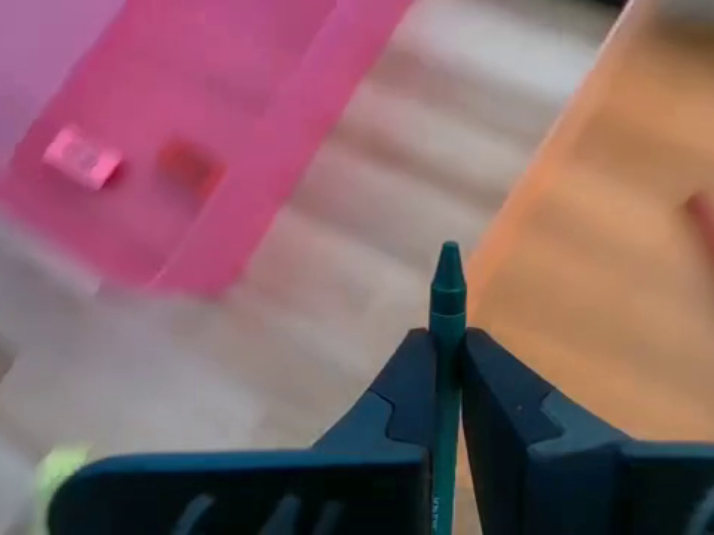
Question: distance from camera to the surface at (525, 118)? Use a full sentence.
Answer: From where the picture was taken, the surface at (525, 118) is about 25.8 cm away.

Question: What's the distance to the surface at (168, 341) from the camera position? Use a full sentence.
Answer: The picture puts the surface at (168, 341) at a depth of 26.7 cm.

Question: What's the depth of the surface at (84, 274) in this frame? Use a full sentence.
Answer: The scene depth at the surface at (84, 274) is 28.7 cm.

